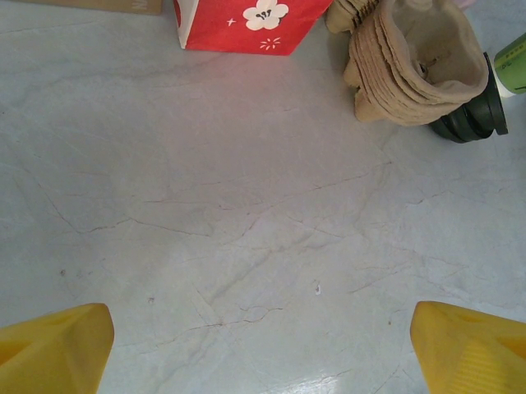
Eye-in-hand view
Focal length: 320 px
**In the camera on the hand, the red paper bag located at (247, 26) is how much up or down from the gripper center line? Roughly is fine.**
That's 8 cm up, gripper frame.

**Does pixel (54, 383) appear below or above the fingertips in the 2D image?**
In the 2D image, pixel (54, 383) is below the fingertips.

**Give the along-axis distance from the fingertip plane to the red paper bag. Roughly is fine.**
Still 24 cm.

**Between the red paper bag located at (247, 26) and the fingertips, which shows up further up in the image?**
The red paper bag located at (247, 26) is further up in the image.

